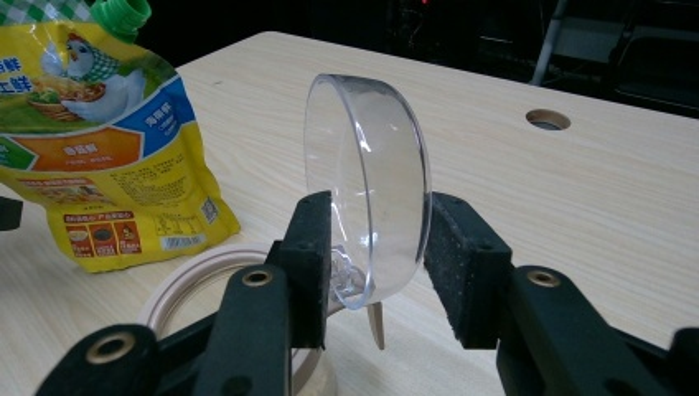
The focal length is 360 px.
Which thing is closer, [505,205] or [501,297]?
[501,297]

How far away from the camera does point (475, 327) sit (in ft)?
0.257

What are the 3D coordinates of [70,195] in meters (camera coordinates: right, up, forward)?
(-0.193, 0.002, 0.246)

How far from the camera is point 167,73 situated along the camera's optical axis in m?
0.211

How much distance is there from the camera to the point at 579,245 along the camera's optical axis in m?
0.288

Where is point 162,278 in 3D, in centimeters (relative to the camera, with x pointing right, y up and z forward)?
(-14.8, -6.4, 28.2)

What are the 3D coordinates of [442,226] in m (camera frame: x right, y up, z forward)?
(0.024, -0.007, 0.090)

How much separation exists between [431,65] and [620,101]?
0.731 meters

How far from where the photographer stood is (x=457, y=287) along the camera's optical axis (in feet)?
0.263

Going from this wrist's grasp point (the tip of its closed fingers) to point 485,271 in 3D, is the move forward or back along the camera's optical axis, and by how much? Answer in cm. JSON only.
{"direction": "back", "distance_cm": 3.9}

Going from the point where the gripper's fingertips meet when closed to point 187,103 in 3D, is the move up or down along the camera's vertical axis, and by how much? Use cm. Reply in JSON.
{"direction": "up", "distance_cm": 6.6}

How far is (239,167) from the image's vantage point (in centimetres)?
38.3

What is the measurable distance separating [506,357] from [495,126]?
39.7 cm

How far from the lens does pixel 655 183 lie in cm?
34.0

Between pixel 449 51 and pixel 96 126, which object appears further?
pixel 449 51

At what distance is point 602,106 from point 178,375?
1.779 feet

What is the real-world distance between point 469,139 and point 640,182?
0.166 metres

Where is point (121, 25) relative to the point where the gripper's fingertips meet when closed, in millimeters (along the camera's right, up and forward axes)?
(-123, 93, 66)

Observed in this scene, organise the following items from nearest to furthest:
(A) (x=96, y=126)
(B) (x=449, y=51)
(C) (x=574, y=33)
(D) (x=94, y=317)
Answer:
(A) (x=96, y=126) → (D) (x=94, y=317) → (C) (x=574, y=33) → (B) (x=449, y=51)

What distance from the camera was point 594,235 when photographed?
296 mm

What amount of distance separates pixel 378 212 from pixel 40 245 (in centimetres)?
36.1

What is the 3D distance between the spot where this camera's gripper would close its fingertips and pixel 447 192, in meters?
0.244

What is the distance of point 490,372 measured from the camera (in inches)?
8.62

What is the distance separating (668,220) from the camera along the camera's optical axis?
304 mm

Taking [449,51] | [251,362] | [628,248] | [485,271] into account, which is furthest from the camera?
[449,51]

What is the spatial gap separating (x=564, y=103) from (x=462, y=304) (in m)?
0.480

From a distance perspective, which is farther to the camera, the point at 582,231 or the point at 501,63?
the point at 501,63
